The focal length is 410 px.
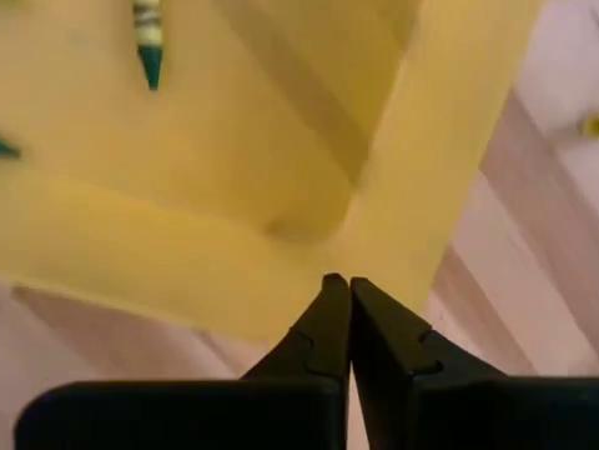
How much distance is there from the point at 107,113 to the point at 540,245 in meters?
0.18

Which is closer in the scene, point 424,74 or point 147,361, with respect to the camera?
point 424,74

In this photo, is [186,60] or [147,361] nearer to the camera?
[186,60]

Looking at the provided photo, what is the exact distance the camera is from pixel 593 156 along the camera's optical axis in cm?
16.1

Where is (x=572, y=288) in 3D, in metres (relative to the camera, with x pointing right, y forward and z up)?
(0.124, 0.177, -0.029)

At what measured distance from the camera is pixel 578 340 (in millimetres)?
184

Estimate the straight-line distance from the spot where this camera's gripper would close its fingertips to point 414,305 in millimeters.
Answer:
78

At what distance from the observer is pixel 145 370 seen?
177 mm

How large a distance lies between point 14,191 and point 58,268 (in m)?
0.03

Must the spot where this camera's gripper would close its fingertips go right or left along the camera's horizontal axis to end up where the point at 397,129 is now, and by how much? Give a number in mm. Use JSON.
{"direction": "right", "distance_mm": 23}

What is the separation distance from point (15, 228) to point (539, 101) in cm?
20.9

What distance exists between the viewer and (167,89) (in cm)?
14.7

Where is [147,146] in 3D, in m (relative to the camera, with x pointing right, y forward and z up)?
(-0.056, 0.152, 0.029)

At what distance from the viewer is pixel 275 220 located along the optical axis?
0.533 feet

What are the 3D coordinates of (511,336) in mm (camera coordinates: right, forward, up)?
(98, 182, -52)

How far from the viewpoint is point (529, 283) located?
17.6 centimetres

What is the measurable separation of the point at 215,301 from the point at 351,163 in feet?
0.26

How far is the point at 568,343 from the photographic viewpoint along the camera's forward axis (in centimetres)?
18.4

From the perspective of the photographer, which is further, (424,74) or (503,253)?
(503,253)

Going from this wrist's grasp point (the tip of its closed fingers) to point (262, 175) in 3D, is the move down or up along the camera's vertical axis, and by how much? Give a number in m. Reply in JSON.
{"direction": "up", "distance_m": 0.037}

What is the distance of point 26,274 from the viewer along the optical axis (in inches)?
6.43

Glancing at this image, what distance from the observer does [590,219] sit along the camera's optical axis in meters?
0.17

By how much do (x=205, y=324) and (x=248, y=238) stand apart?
43 millimetres

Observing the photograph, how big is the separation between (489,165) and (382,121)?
0.05 metres

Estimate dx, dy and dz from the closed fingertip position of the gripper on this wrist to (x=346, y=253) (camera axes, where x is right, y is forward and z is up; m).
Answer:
(0.004, 0.059, 0.007)
